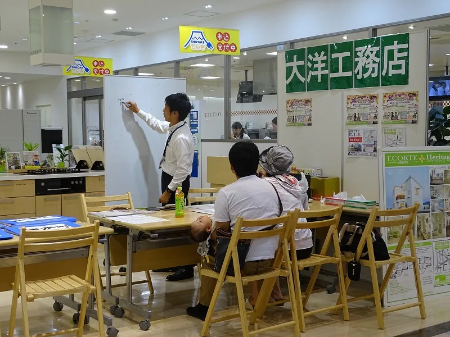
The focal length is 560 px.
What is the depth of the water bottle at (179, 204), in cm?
439.1
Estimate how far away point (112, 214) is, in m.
4.527
